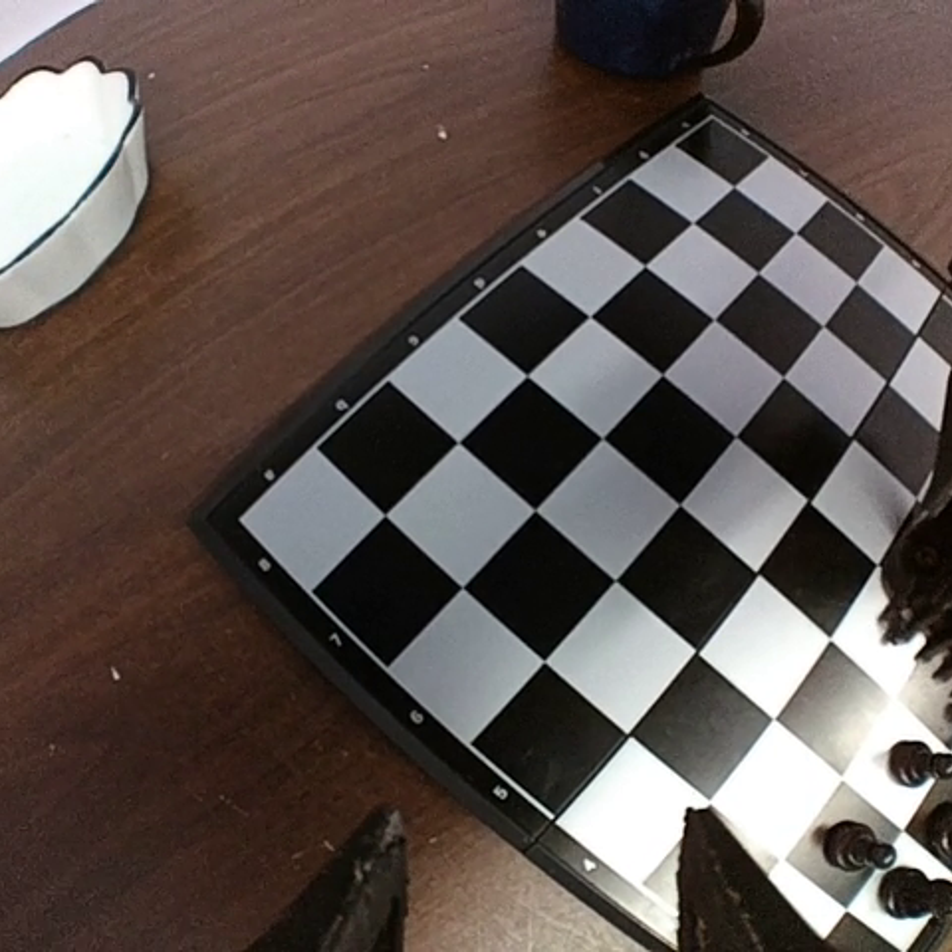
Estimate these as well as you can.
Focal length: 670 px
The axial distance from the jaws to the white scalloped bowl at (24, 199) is 20.5 centimeters.
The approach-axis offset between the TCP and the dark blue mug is 26.1 centimeters.
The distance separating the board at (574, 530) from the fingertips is 11.4 centimeters.
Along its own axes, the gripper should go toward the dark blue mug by 4.0 centimeters to the right and 17.3 centimeters up.
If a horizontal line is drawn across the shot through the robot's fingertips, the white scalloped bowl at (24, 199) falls above it.
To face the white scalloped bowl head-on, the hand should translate 24.8 centimeters to the left and 11.9 centimeters up.
